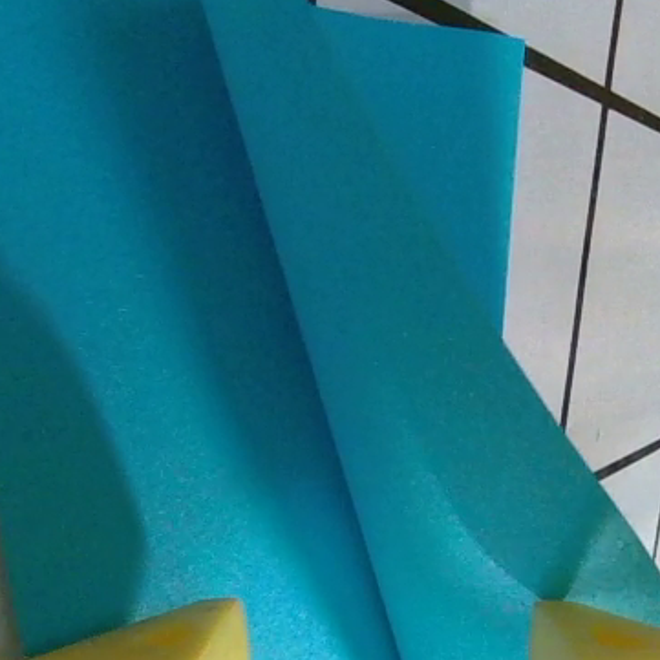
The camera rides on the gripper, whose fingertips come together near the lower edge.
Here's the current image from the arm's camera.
Before grasping the paper at 159,388, does the gripper need to go left? yes
In the image seen by the wrist camera, must the arm shift upward or downward to aim at the paper at 159,388? up
What distance separates the paper at 159,388 from the camera? 9 centimetres
